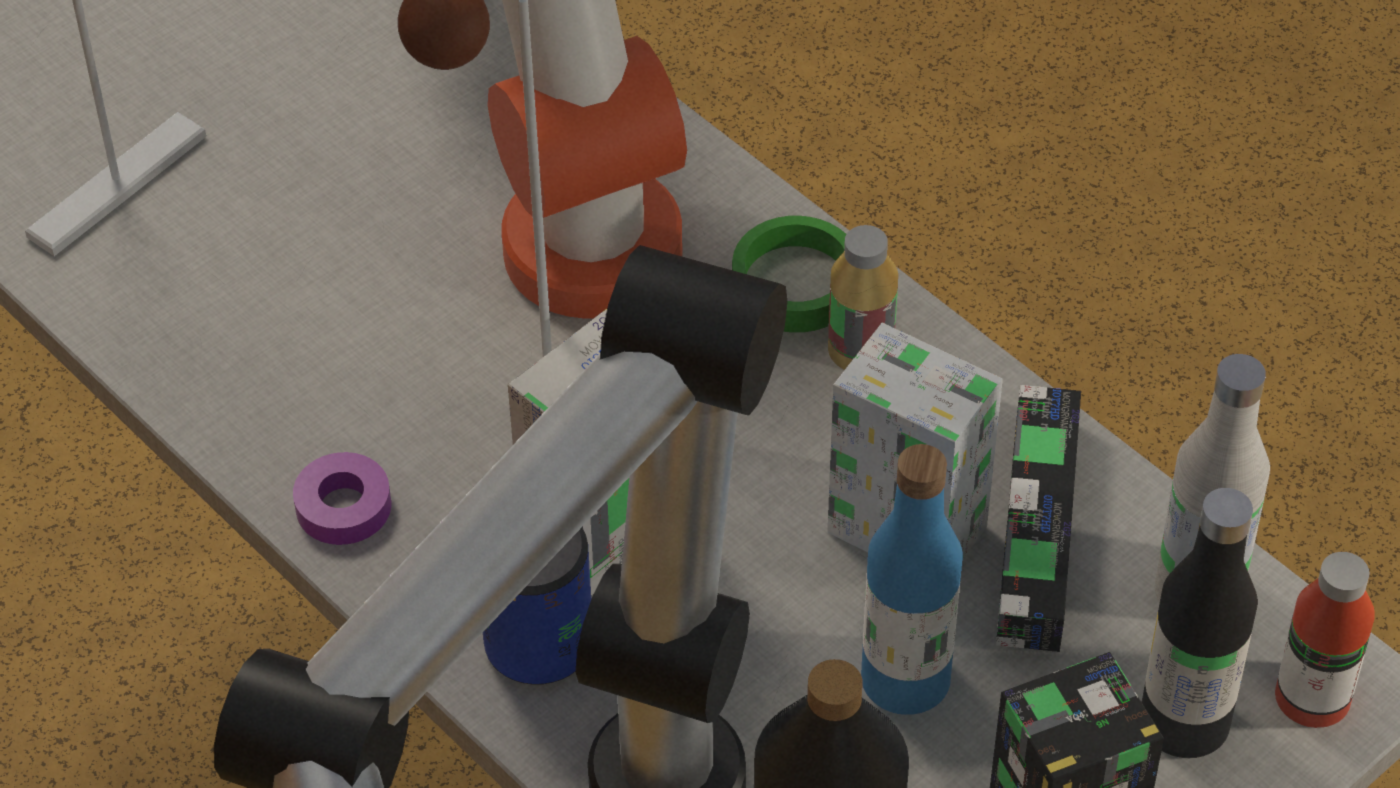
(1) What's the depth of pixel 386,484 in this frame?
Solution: 2.17 metres
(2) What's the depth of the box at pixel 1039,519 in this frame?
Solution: 2.12 metres
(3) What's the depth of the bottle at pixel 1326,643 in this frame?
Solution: 1.98 metres
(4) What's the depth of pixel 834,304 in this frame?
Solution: 2.21 metres
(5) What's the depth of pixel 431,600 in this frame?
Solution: 1.72 metres
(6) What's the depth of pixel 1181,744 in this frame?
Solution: 2.03 metres
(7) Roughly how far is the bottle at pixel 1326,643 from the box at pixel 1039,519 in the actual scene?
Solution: 0.23 metres
